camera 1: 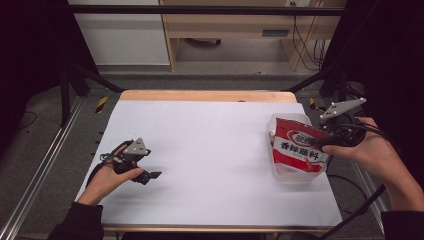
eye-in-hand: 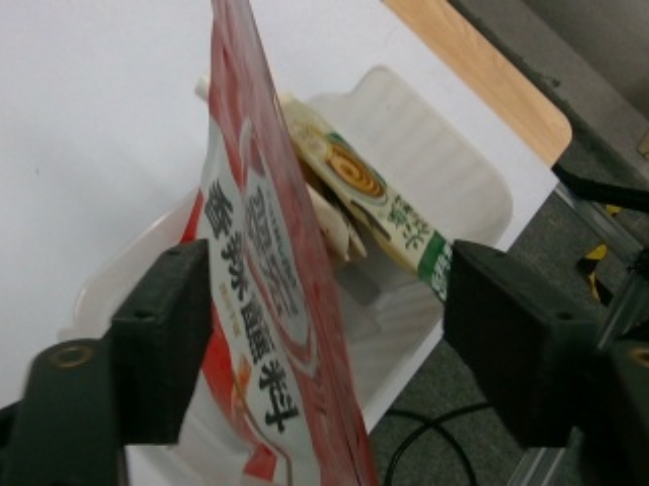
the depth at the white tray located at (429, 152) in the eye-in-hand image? Roughly 0.291 m.
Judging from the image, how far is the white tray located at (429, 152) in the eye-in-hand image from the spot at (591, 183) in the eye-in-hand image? Roughly 1.139 m.
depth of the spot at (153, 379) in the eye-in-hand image Roughly 0.068 m.
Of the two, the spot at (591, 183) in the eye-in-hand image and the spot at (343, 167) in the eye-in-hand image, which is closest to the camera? The spot at (343, 167) in the eye-in-hand image.
